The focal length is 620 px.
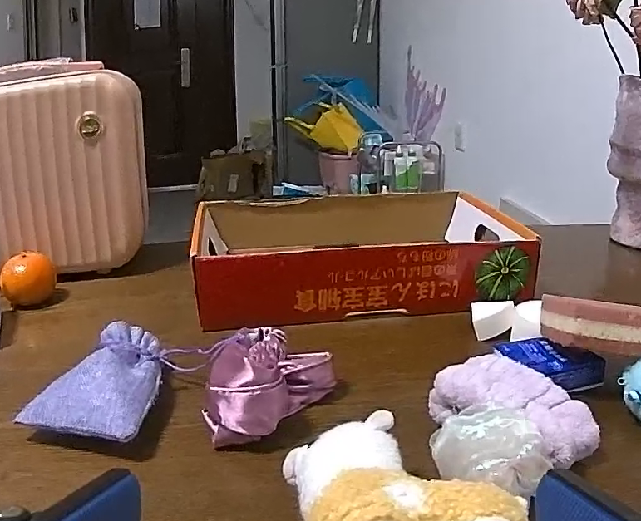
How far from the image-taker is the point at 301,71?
126.35 inches

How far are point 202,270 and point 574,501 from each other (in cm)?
45.2

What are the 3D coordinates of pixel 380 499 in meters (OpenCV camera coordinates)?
(0.025, 0.102, 0.251)

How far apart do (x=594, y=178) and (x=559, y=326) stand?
40.55 inches

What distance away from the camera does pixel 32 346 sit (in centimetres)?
54.0

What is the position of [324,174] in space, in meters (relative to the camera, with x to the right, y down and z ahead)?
(0.020, -0.440, 3.178)

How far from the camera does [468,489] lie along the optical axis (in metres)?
0.266

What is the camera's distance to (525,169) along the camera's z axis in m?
1.669

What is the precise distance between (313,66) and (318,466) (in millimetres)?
3135

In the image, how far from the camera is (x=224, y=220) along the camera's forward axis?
0.760m

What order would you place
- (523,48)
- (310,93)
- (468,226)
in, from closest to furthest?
1. (468,226)
2. (523,48)
3. (310,93)

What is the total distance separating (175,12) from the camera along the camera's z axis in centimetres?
462.4

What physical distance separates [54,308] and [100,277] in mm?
94

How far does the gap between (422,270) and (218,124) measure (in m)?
4.641

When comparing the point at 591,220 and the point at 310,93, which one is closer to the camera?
the point at 591,220

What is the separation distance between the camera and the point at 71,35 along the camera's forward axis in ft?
13.974

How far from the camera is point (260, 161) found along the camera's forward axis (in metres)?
4.488

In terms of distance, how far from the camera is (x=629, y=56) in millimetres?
1136

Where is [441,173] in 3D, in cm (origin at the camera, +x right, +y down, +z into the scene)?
(46.2, -34.2, 236.5)

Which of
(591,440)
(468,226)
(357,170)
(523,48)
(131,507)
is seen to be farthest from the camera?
(357,170)

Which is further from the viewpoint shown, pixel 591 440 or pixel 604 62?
pixel 604 62

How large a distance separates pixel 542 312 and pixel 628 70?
36.88 inches
